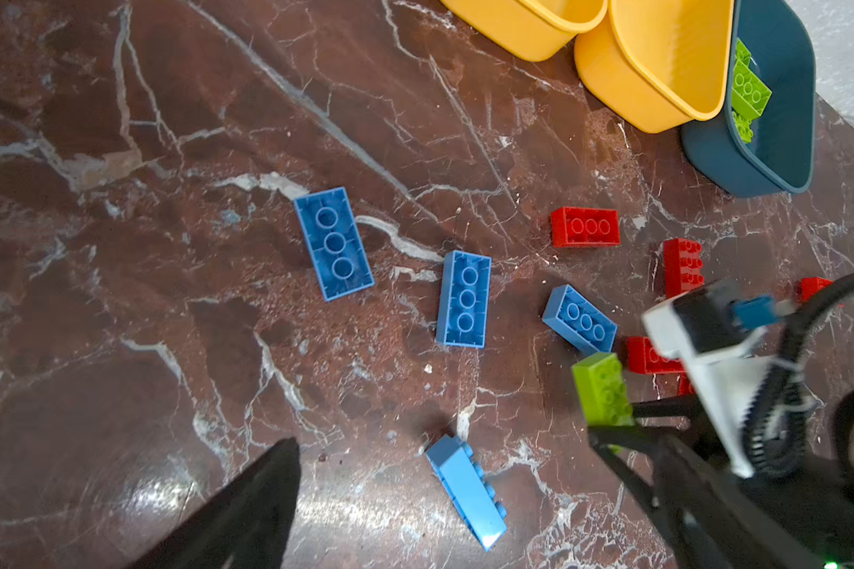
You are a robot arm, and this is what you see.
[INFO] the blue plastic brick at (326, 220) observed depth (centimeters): 23.9
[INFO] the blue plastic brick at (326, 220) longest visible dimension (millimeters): 65
